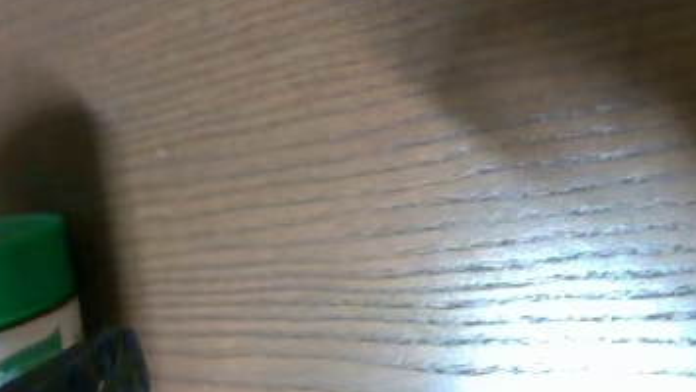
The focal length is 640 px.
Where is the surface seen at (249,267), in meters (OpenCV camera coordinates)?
(-0.027, 0.020, 0.191)

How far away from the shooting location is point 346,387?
0.596ft

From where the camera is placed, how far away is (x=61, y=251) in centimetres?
21.2

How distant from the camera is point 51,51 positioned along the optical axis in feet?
0.709

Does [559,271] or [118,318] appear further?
[118,318]

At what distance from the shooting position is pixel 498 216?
0.148 meters

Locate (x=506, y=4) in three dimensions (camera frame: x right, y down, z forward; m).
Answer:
(0.036, -0.043, 0.137)

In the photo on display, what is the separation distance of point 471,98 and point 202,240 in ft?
0.310

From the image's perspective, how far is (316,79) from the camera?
0.167 m

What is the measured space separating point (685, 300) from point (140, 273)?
6.30 inches

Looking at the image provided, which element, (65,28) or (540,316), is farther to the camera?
(65,28)

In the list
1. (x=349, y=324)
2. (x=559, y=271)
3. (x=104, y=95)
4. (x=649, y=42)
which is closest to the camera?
(x=649, y=42)

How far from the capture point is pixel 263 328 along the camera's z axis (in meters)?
0.193

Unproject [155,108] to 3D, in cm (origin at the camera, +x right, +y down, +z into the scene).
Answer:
(-5.6, -2.6, 19.8)

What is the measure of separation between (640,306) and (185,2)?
0.474 feet

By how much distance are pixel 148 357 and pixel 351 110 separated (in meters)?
0.112

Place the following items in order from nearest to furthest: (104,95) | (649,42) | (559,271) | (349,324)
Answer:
(649,42) < (559,271) < (349,324) < (104,95)

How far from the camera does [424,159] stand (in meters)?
0.155

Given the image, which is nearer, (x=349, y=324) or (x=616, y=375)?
(x=616, y=375)

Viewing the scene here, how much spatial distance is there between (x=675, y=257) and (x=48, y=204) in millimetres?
197

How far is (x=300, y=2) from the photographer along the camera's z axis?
165 mm

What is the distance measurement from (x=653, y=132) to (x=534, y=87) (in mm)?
28

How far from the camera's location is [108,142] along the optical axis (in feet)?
0.691
